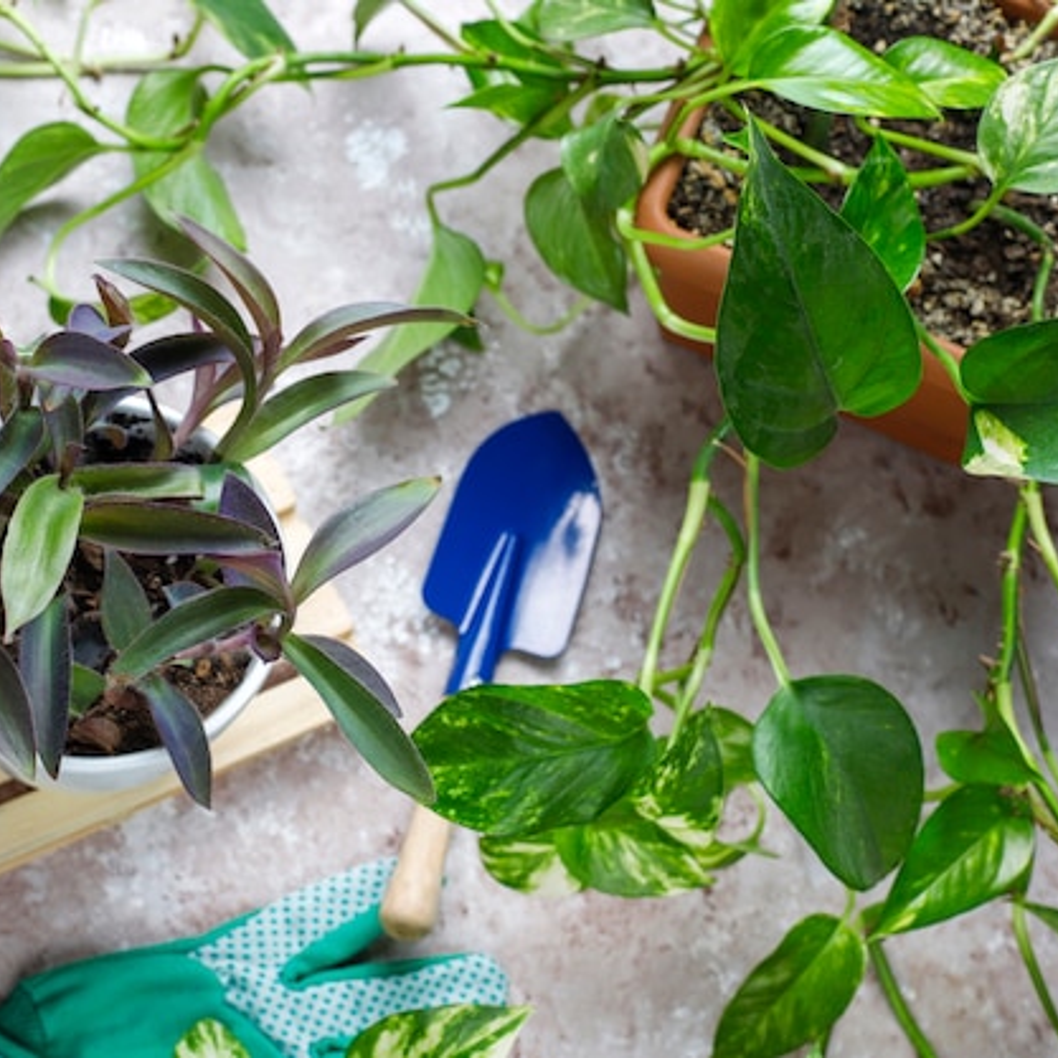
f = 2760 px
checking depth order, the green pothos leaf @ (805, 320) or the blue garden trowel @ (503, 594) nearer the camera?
green pothos leaf
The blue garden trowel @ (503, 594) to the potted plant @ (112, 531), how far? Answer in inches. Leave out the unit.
11.4
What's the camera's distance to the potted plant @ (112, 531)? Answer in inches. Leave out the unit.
32.6
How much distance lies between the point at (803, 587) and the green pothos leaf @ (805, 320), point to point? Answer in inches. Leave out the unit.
13.0
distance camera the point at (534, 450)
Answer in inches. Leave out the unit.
43.2
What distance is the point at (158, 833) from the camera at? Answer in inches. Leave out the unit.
42.4
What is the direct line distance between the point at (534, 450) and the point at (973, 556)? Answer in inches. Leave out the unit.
7.2
